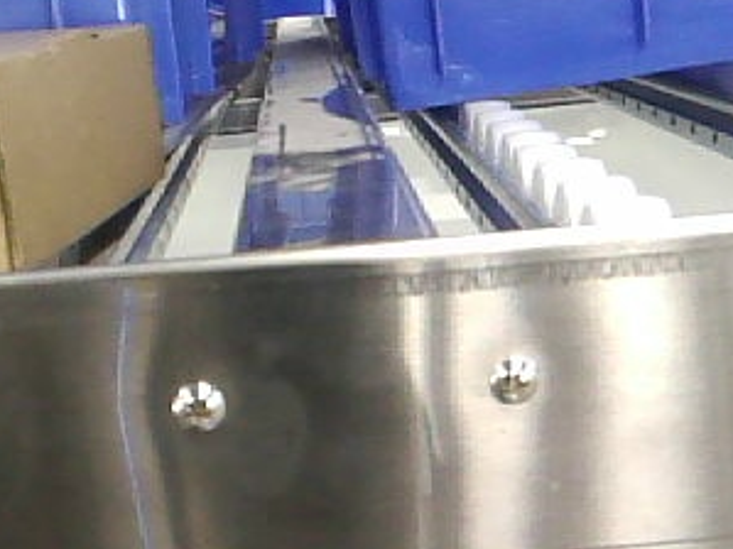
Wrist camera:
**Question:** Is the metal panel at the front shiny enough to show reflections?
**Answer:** Yes, the front metal panel is shiny and shows reflections.

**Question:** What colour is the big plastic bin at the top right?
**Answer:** The bin at the top right is blue.

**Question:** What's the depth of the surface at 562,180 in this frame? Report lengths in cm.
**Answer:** 40.9

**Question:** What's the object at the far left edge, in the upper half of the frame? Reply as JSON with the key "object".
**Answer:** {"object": "cardboard box"}

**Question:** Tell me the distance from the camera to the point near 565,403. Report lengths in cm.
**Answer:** 21.9

